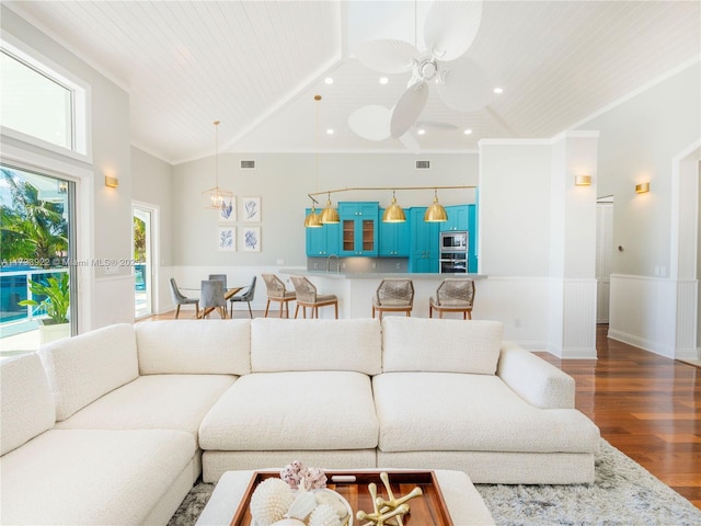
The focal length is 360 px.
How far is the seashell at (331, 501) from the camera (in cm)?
110.3
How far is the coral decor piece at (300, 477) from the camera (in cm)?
113.1
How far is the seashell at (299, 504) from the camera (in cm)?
103.6
